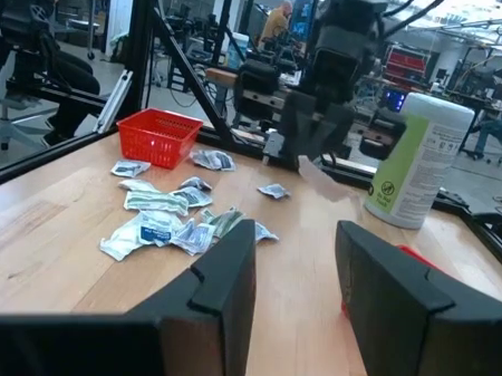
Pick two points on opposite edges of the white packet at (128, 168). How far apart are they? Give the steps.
True size ≈ 4.9 cm
Endpoints: (113, 168), (147, 168)
Size in pixels = 147 - 113 = 34 px
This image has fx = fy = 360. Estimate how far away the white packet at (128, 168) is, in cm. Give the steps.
Distance = focal length × true size / size in pixels = 360 × 4.9 / 34 = 51.9 cm
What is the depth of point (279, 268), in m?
0.400
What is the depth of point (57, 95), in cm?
75.0
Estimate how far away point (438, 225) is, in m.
0.629
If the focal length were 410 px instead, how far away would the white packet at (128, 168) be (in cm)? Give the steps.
Distance = focal length × true size / size in pixels = 410 × 4.9 / 34 = 59.1 cm
